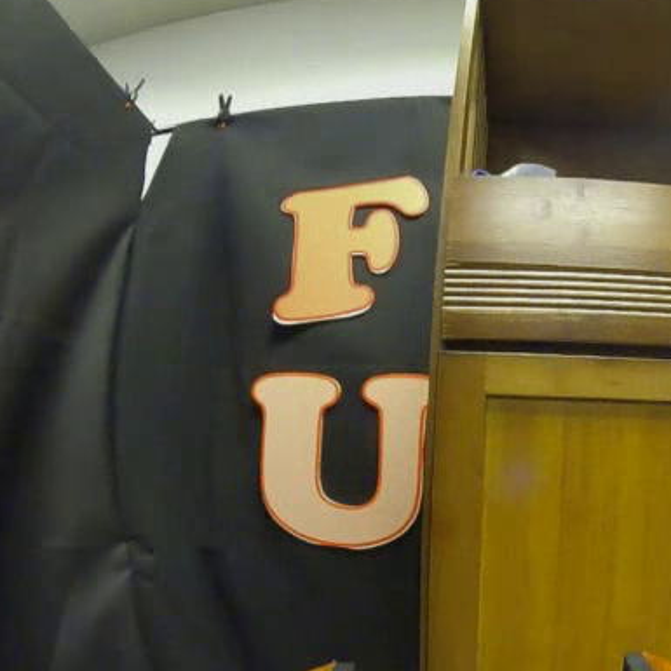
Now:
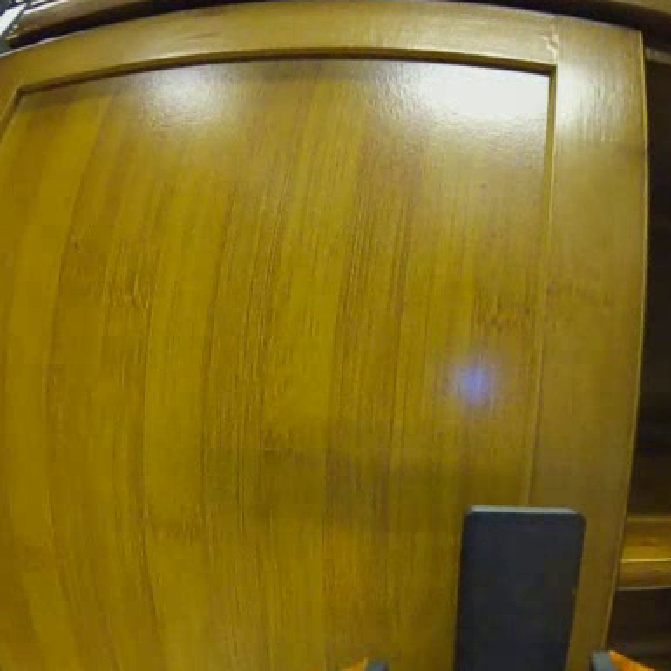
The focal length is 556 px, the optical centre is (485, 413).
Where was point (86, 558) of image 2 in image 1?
[573, 652]
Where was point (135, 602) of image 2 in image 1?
[597, 669]
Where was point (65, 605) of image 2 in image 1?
out of view
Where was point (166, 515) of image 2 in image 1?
[624, 625]
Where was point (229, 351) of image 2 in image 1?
[658, 552]
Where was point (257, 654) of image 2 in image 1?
out of view
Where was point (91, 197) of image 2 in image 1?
[577, 478]
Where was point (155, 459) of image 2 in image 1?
[622, 601]
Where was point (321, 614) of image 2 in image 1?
out of view
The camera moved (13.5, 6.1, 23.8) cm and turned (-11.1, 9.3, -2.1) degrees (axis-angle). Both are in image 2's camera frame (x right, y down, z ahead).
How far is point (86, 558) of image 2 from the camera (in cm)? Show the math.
Same point in image 1: (573, 652)
Lens distortion: too large to triangulate
Depth ≈ 15.2 cm
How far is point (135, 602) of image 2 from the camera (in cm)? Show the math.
Same point in image 1: (597, 669)
Lens distortion: too large to triangulate
Depth ≈ 15.7 cm
